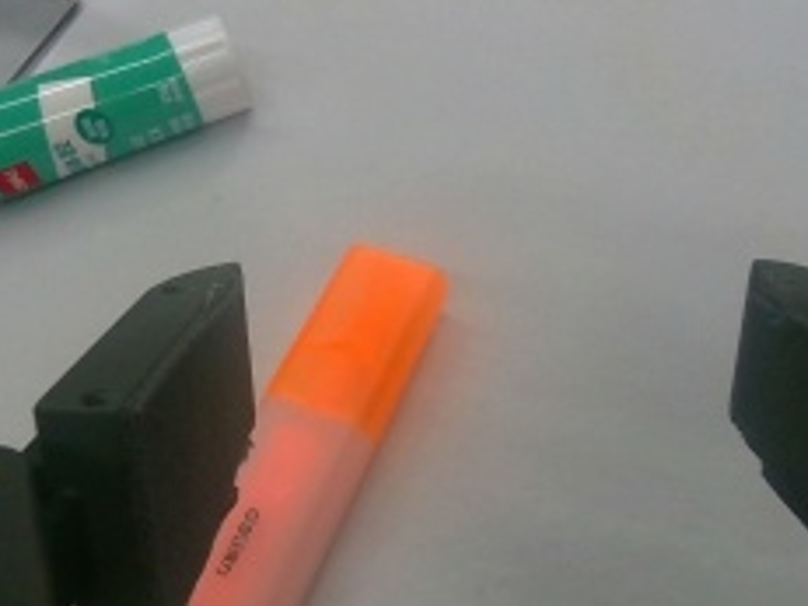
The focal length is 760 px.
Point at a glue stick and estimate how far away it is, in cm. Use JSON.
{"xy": [43, 124], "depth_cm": 18.3}
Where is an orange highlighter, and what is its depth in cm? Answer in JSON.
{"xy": [348, 359], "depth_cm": 15.0}
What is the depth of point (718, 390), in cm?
16.0
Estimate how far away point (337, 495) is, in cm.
14.2
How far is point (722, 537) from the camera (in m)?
0.14
